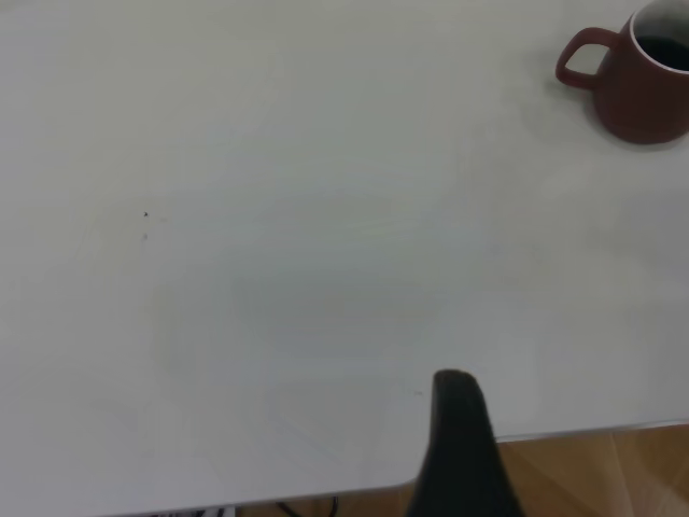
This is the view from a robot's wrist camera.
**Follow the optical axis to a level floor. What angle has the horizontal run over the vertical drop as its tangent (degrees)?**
Roughly 27°.

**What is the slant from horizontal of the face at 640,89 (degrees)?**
Roughly 90°.

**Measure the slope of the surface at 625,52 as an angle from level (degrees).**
Roughly 84°.

